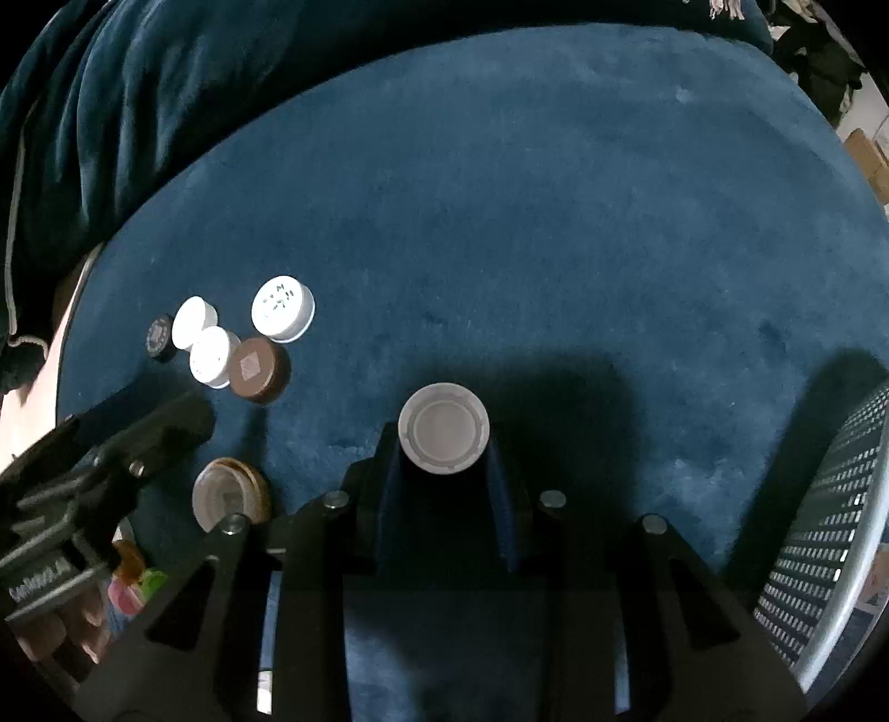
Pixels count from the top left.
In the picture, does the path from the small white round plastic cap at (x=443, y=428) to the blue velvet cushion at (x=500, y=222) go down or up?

Up

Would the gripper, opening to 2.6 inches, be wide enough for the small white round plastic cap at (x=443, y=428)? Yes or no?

Yes

